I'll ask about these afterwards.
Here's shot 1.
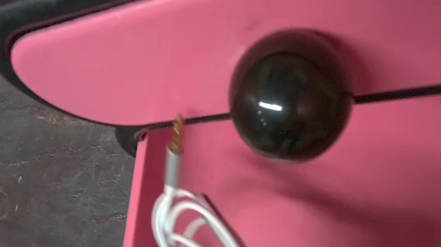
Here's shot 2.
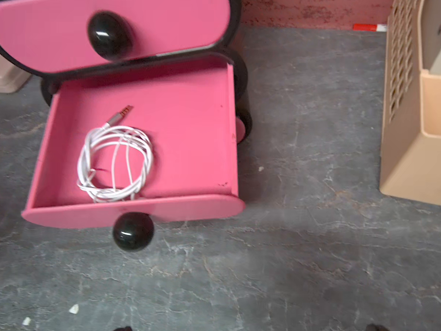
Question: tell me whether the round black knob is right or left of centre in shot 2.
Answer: left

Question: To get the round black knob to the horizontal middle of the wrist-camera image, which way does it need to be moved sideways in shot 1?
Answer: left

